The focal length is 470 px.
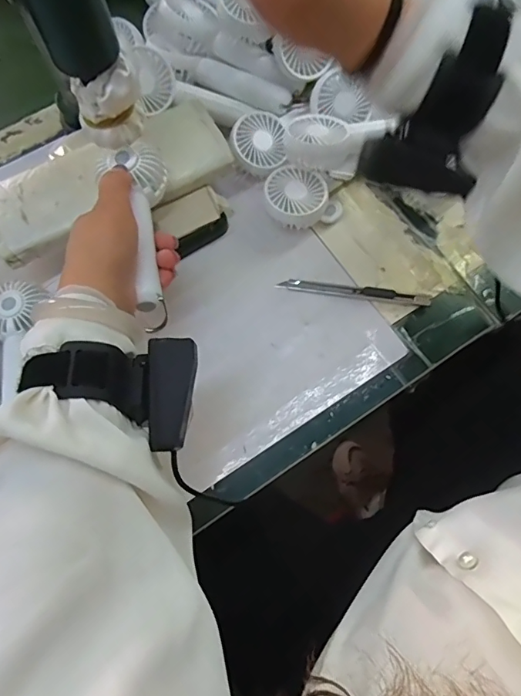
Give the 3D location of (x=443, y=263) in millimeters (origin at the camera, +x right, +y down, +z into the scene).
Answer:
(168, -77, 435)

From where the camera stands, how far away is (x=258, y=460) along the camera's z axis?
0.383 m

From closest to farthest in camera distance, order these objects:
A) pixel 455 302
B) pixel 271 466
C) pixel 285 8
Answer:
pixel 285 8
pixel 271 466
pixel 455 302

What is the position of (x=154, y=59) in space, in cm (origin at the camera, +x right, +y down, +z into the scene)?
(-9.6, -26.0, 42.8)

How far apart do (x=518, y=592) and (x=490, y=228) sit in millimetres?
213

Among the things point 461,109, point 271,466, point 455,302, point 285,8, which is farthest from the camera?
point 455,302

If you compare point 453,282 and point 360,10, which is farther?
point 453,282

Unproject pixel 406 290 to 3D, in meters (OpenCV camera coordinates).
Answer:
(0.131, -0.051, 0.425)

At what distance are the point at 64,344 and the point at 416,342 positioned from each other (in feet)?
0.935

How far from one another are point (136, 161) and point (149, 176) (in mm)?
14

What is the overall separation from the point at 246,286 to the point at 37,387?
21.3cm

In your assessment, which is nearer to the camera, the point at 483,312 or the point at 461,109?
the point at 461,109

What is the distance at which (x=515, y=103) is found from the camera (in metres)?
0.244

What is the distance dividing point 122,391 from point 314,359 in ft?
0.600

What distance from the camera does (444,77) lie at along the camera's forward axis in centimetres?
25.8

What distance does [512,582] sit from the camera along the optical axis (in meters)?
0.226

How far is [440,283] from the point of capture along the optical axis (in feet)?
1.411

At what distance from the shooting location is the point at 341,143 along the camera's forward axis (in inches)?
16.02

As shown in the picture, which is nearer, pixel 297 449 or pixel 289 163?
pixel 297 449

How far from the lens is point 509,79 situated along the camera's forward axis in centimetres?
24.2

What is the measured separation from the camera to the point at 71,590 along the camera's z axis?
0.214m

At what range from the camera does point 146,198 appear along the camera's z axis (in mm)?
383

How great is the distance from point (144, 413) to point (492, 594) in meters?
0.208
